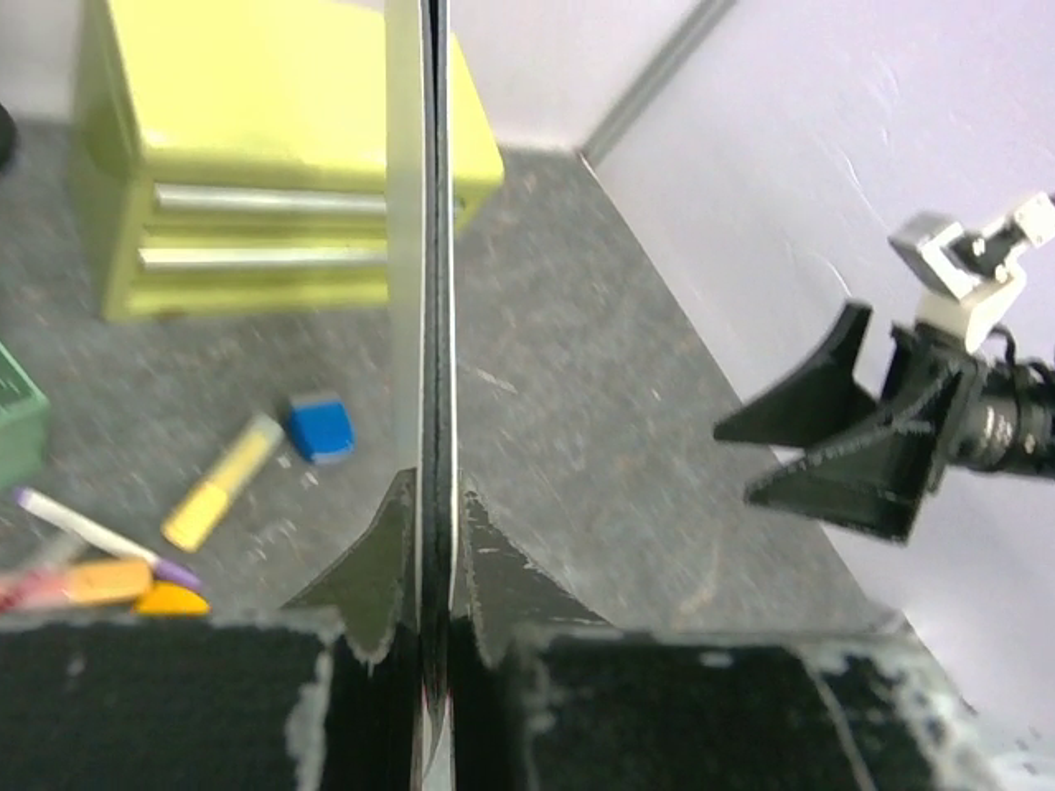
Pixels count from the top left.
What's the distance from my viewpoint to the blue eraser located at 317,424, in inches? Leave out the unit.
21.5
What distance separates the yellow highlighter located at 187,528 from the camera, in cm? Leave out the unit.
46.3
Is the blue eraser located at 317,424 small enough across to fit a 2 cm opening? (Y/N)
N
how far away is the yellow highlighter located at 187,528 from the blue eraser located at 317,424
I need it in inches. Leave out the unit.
5.0
